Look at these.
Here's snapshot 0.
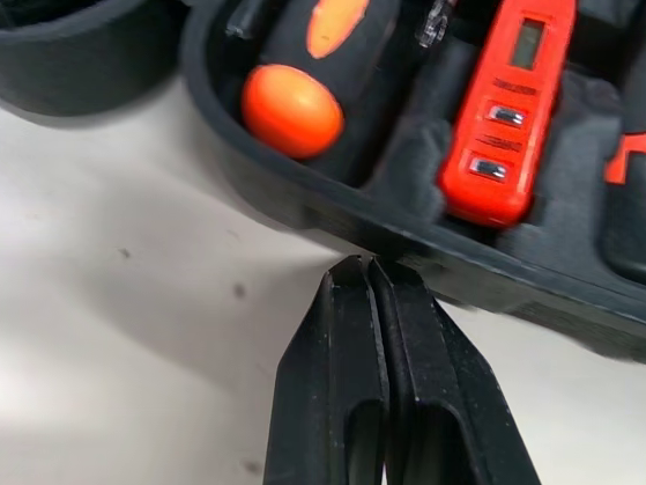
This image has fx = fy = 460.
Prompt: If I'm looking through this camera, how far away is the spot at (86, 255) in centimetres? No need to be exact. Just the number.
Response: 10

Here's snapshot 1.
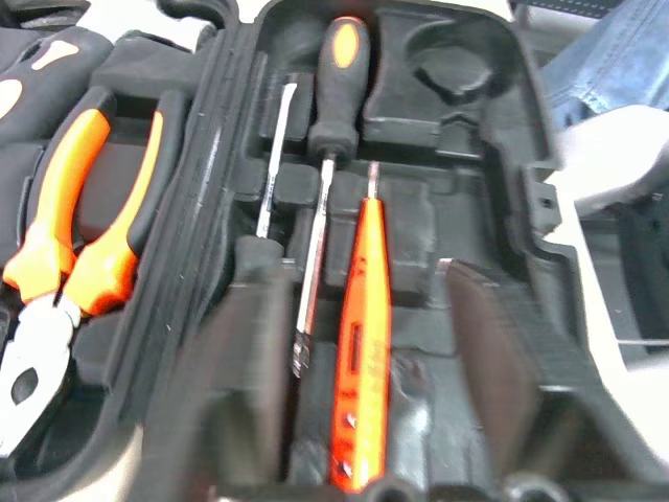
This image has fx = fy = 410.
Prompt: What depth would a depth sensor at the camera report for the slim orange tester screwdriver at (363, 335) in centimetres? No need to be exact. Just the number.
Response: 14

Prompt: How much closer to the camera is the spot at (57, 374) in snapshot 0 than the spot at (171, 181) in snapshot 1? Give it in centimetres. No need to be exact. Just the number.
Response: 7

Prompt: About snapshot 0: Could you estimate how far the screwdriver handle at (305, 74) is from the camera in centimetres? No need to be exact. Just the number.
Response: 9

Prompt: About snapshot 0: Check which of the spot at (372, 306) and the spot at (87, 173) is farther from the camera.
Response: spot at (87, 173)

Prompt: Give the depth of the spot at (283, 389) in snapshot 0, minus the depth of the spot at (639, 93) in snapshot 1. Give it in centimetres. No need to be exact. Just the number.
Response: -63

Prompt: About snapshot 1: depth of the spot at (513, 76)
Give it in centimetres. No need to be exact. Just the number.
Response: 20

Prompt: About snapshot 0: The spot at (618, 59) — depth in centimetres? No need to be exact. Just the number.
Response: 11

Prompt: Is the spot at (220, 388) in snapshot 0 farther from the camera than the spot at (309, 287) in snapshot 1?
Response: no

